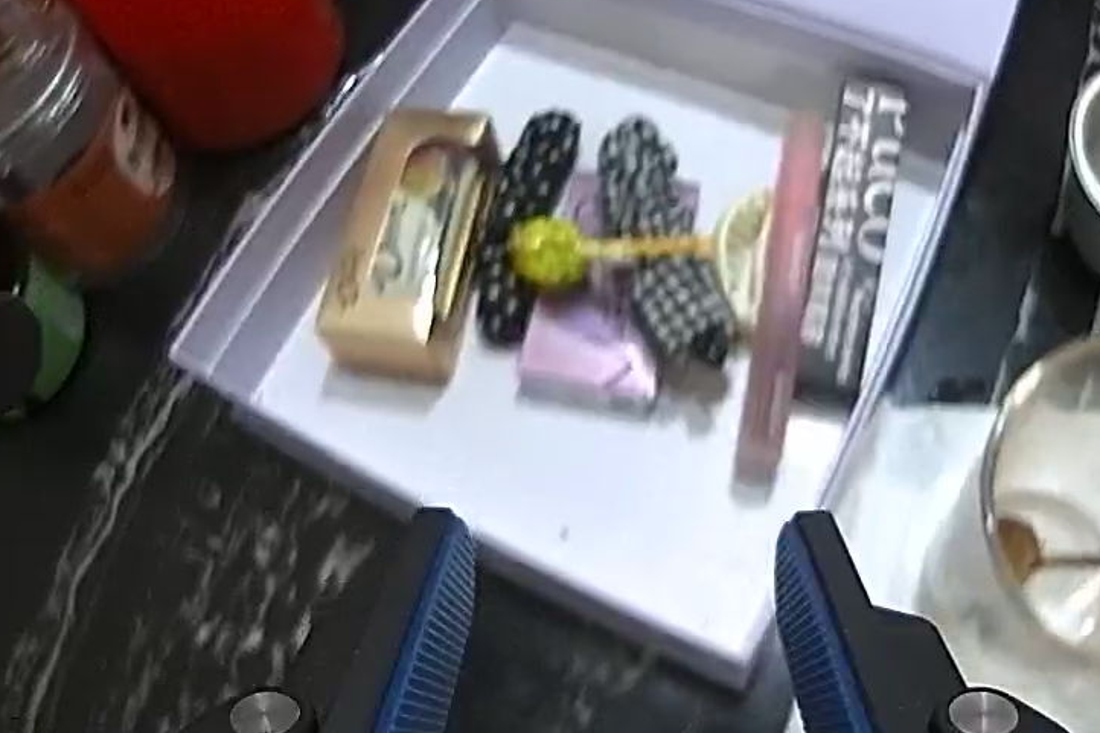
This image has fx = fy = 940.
If this photo were turned upside down, would the pink tube show up to the right or left of the yellow lollipop? left
To tow the open lilac box seen at (325, 162) closer to the centre of the photo, which side of it should the rope be tied to, left or right? right
I want a half-size crop that excludes the black carton seen at (850, 238). Which half do I discard, right or left? right
